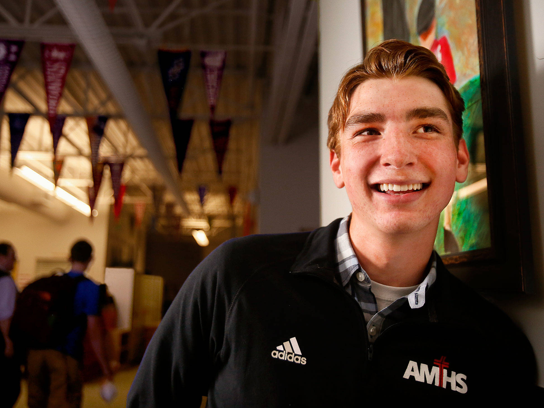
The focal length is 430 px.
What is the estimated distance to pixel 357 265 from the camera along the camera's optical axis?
104 centimetres

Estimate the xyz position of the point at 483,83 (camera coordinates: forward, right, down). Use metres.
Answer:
(1.01, 0.50, -0.29)

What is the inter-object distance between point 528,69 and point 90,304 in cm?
282

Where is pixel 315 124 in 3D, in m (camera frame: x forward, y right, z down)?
(8.17, 0.84, -1.52)

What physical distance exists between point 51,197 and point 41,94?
608 centimetres

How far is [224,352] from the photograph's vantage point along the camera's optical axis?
100cm

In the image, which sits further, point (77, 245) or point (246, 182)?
point (246, 182)

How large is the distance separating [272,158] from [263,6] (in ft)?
9.61

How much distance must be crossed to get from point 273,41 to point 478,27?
20.2 ft

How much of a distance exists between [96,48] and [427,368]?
4802 millimetres

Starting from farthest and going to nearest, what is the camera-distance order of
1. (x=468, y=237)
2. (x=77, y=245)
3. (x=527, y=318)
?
(x=77, y=245) > (x=468, y=237) > (x=527, y=318)

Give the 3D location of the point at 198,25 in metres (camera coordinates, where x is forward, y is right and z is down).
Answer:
(6.59, -1.14, -2.76)

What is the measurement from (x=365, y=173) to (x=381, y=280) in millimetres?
277

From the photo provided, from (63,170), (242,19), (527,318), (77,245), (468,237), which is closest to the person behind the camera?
(527,318)

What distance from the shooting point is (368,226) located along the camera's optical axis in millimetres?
1027

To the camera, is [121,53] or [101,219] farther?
[101,219]

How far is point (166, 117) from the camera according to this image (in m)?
8.76

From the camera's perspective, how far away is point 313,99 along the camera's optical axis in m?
7.98

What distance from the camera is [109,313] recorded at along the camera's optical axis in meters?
2.80

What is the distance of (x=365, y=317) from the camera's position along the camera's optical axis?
40.0 inches

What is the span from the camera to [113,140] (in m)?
11.0

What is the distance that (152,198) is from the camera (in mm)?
15609
